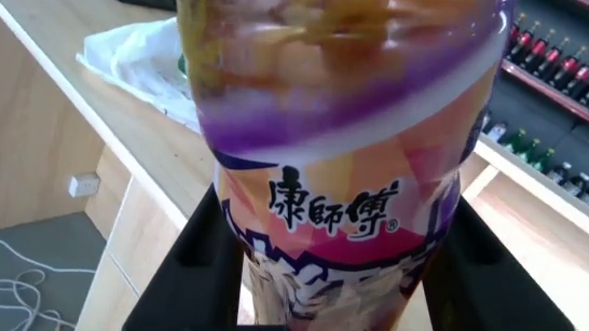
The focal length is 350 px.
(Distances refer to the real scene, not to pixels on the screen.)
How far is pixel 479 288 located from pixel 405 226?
0.020 meters

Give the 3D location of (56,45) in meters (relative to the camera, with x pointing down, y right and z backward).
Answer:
(-0.179, -0.355, -0.537)

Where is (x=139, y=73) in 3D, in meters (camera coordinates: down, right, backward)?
(-0.139, -0.233, -0.541)

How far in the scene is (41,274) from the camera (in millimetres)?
1220

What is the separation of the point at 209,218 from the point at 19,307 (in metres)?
1.381

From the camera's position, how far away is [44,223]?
4.485ft

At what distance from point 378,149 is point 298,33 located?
0.023m

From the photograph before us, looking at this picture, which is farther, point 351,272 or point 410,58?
point 351,272

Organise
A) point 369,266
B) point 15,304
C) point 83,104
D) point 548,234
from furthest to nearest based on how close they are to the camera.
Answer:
point 15,304
point 548,234
point 83,104
point 369,266

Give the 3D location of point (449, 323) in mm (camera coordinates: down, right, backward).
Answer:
(37, 36, -81)

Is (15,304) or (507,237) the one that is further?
(15,304)

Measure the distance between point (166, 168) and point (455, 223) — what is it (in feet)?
1.235

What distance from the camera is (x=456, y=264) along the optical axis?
0.259ft

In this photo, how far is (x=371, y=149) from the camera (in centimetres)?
6.0

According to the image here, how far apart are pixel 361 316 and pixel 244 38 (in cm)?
7.0

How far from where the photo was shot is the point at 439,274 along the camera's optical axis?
8.8cm

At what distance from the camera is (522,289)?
0.071m

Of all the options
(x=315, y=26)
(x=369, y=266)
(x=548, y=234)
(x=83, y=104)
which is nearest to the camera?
(x=315, y=26)

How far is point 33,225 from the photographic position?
1.342 metres

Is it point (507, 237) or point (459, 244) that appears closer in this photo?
point (459, 244)

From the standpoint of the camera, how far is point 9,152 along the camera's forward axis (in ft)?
3.607

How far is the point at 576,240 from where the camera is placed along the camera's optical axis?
0.584 meters

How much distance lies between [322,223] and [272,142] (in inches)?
0.75
